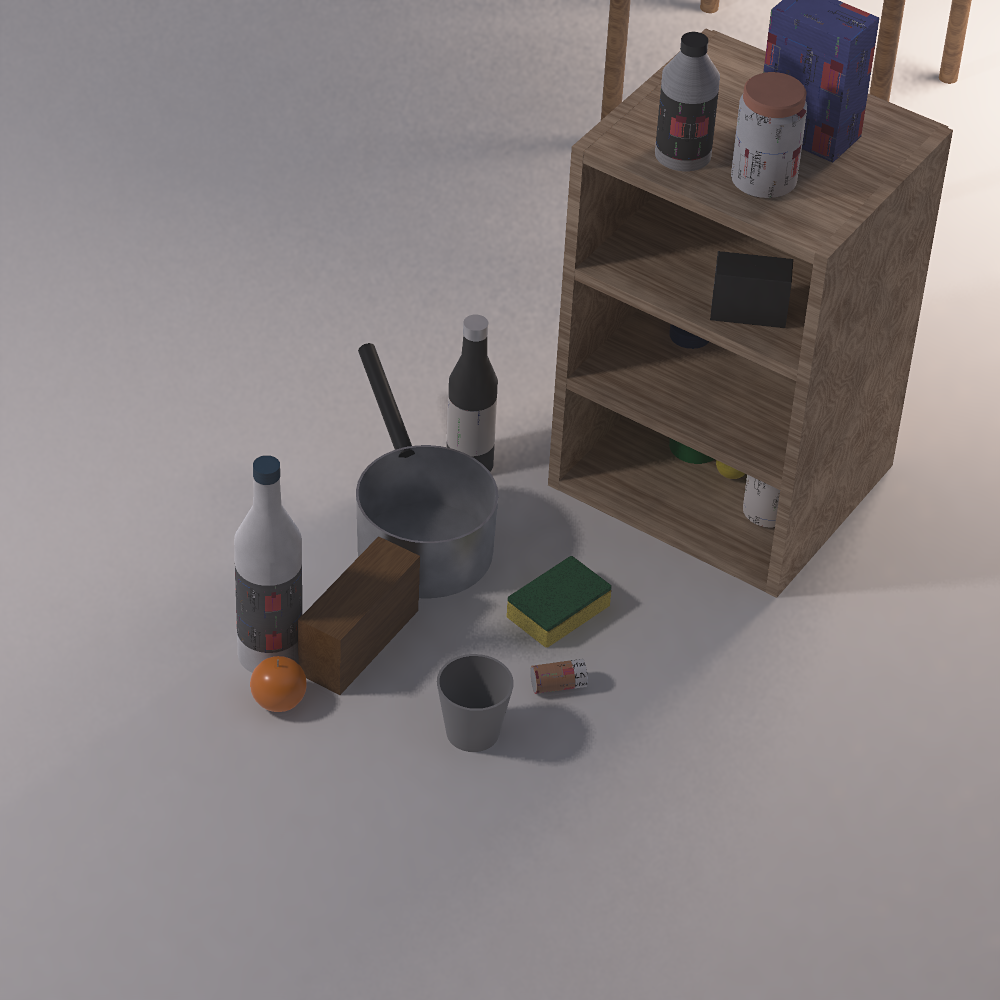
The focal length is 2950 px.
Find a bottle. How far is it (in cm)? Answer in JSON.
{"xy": [267, 573], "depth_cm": 330.7}
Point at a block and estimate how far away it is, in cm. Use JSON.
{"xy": [358, 615], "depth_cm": 337.3}
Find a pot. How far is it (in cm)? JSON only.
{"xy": [426, 501], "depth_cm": 363.9}
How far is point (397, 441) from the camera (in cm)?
358.4
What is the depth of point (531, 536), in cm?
361.0
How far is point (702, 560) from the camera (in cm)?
359.0
